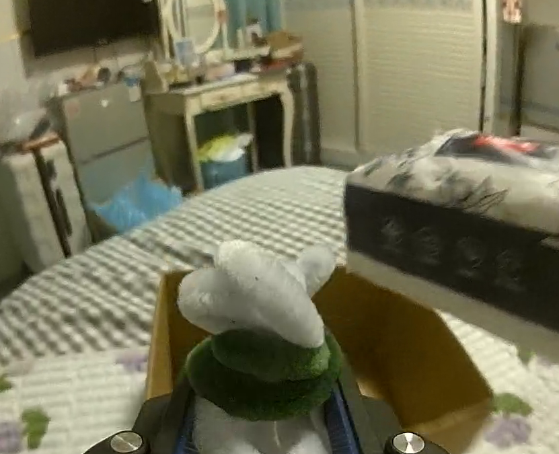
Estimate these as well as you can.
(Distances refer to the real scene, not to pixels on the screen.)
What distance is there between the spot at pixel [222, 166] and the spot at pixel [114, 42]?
Roughly 2.9 feet.
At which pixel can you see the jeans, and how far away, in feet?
I don't see any jeans in this image.
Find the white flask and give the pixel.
This photo doesn't show any white flask.
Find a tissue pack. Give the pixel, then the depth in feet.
[504, 205], 0.3 feet
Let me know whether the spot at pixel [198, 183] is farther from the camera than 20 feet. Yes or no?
No
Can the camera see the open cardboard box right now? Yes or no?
Yes
